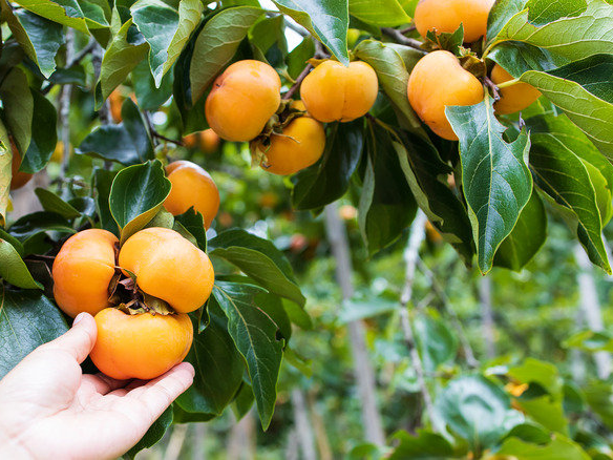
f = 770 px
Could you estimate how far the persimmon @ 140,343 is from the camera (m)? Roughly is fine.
around 0.54 m

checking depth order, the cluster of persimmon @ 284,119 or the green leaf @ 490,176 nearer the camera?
the green leaf

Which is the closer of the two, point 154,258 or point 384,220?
point 154,258

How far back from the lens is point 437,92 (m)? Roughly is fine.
around 0.57 m

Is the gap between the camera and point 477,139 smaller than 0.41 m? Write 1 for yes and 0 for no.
0

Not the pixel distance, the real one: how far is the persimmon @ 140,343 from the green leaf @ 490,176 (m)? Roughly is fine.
around 0.27 m

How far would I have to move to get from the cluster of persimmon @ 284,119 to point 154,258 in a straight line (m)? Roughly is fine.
around 0.20 m

